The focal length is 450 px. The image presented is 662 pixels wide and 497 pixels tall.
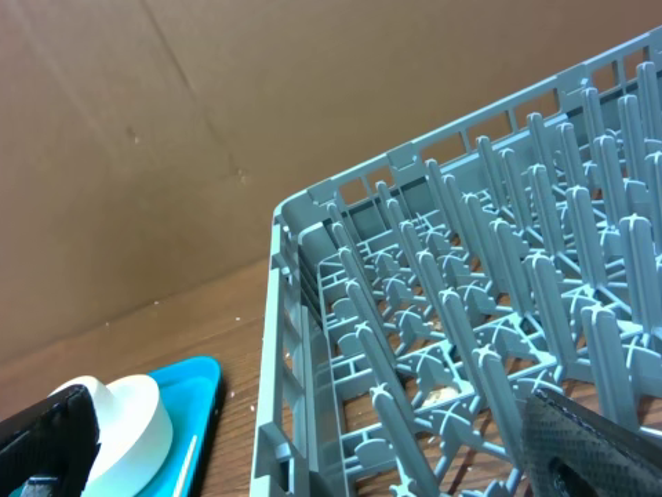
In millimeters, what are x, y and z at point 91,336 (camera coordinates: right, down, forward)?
(-375, 137, 680)

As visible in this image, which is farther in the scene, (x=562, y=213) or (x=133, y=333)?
(x=133, y=333)

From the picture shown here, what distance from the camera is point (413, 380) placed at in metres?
0.334

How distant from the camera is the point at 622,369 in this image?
0.697 feet

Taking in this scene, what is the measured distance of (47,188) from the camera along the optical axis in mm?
605

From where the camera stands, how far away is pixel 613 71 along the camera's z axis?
45.9 cm

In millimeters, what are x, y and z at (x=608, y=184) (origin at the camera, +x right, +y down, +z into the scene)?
(208, -48, 344)

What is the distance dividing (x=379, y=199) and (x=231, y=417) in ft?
0.891

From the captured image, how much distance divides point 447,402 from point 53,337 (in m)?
0.704

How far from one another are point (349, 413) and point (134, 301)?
0.482 meters

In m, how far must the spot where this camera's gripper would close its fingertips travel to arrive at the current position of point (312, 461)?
0.160

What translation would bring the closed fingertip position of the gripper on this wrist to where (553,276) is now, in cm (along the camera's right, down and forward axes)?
(13.0, -1.9, 16.2)

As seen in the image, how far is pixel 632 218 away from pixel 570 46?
371 millimetres

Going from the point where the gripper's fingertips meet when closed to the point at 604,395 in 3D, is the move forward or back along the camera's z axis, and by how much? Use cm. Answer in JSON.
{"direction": "forward", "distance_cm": 12.2}

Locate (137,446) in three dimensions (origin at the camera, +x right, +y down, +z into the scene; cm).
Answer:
(-14.6, 14.9, 32.9)

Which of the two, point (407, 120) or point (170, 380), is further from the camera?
point (407, 120)

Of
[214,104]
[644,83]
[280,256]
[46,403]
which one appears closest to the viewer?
[46,403]

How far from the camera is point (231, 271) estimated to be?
658 millimetres

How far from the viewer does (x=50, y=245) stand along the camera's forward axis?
2.118 ft

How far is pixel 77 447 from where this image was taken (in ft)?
0.282

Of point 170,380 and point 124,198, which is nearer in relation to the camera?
point 170,380

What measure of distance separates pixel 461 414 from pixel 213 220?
0.450m

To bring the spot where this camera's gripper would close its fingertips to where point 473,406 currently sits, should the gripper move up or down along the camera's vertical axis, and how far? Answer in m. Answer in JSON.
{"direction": "down", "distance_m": 0.062}

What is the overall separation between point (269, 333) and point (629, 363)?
200mm

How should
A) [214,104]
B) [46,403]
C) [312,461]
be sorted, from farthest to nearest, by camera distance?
[214,104] > [312,461] > [46,403]

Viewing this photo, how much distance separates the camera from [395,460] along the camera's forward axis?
0.271 m

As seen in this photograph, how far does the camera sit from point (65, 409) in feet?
0.267
